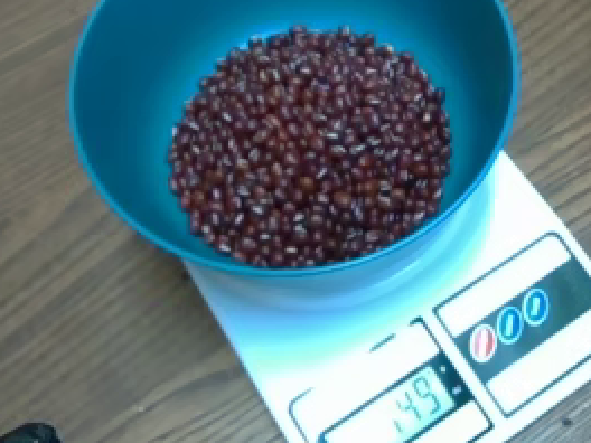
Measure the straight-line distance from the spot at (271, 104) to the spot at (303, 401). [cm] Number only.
12.6
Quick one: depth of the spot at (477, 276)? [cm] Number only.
31.4
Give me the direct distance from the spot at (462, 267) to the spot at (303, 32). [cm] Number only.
13.3
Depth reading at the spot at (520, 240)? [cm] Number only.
31.8
